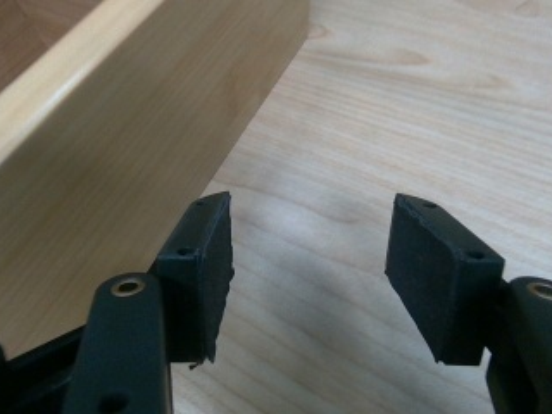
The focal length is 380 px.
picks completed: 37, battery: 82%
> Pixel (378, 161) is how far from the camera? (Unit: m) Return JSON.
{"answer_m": 0.151}
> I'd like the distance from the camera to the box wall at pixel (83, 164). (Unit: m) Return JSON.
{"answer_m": 0.084}
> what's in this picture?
Two black gripper fingers held apart over a light wood-grain surface, with a wooden panel or wall on the left.
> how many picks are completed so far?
37 picks are completed so far.
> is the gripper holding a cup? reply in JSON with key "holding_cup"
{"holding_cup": false}
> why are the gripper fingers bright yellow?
They're not yellow, they're black.
